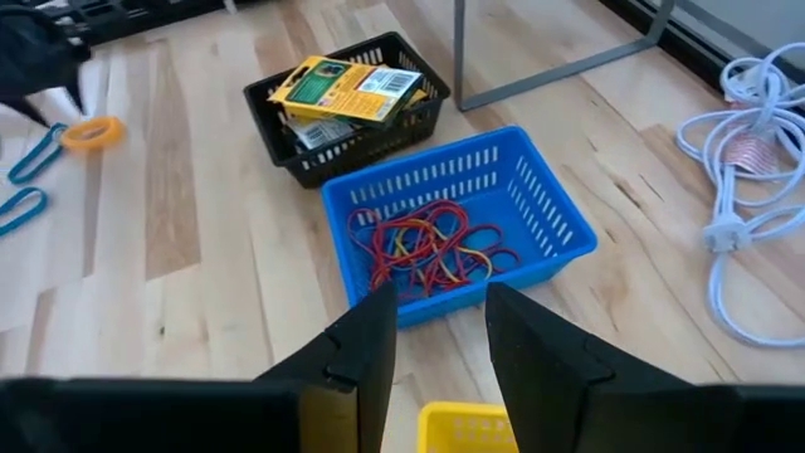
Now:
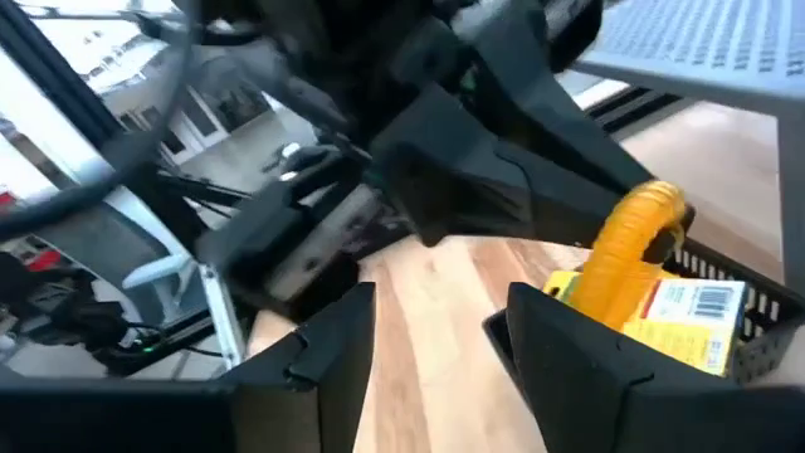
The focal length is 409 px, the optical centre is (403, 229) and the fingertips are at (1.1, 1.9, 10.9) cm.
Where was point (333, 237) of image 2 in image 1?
out of view
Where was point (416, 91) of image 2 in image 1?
out of view
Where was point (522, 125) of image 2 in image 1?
out of view
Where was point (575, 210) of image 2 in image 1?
out of view
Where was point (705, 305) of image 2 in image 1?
[393, 84]
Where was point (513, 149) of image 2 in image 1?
out of view
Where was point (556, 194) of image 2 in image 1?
out of view
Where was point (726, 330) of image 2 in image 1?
[396, 98]
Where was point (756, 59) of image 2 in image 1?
out of view
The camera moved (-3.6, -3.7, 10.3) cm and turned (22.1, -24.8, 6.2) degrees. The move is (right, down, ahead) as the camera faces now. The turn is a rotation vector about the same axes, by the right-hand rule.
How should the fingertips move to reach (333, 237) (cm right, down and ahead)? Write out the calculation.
In image 1: out of view, so can't triangulate
Estimated depth: about 13.3 cm
Right of the camera = (x - centre x) * depth / focal length = (333 - 403) * 13.3 / 409 = -2.3 cm
Down from the camera = (y - centre y) * depth / focal length = (237 - 229) * 13.3 / 409 = 0.3 cm
From the fingertips = (right, down, depth) - fingertips = (-2.3, 0.3, 13.3) - (1.1, 1.9, 10.9) = (-3.4, -1.6, 2.4) cm
Between the fingers? no
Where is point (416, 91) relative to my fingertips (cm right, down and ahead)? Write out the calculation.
In image 1: out of view, so can't triangulate
Estimated depth: about 12.7 cm
Right of the camera = (x - centre x) * depth / focal length = (416 - 403) * 12.7 / 409 = 0.4 cm
Down from the camera = (y - centre y) * depth / focal length = (91 - 229) * 12.7 / 409 = -4.3 cm
From the fingertips = (right, down, depth) - fingertips = (0.4, -4.3, 12.7) - (1.1, 1.9, 10.9) = (-0.7, -6.2, 1.8) cm
Between the fingers? no
